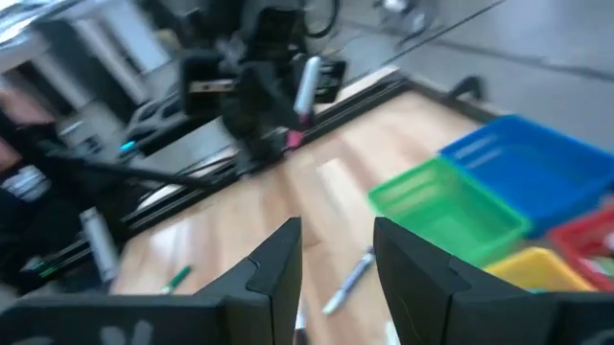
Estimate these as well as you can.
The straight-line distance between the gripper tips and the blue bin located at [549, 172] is 39.8 centimetres.
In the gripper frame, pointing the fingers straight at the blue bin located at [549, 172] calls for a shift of 28.8 centimetres right and 7.8 centimetres down.
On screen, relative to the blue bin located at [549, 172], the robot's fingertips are lower.
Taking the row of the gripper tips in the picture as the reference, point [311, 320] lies below it.
